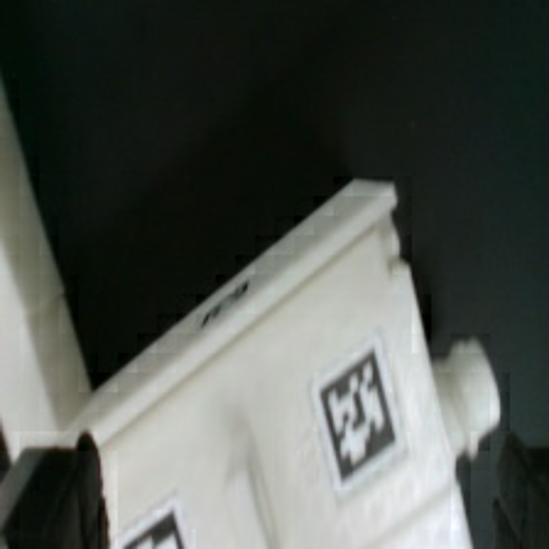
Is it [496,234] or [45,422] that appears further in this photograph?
[496,234]

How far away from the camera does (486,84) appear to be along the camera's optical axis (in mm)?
179

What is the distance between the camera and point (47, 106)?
0.575 feet

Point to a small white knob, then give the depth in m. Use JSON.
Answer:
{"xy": [461, 393], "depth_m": 0.150}

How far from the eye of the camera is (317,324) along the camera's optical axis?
5.01 inches

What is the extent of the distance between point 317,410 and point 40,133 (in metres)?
0.143

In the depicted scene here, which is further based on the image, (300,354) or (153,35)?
(153,35)

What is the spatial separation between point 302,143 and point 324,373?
0.073 m

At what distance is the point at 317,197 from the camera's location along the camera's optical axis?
18.1cm

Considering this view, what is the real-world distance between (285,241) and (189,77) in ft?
0.198

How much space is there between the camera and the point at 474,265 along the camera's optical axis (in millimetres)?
185

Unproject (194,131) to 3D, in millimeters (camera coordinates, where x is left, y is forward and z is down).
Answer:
(38, 177, -36)

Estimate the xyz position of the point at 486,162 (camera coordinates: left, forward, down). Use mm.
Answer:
(-97, 182, -28)

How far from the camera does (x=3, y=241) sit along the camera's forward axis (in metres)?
0.151

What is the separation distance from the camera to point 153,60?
0.573 ft

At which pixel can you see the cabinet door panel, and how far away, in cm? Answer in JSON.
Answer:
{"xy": [270, 344], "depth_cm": 12.8}

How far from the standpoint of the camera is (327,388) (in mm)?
129

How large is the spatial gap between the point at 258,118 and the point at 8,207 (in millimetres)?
106
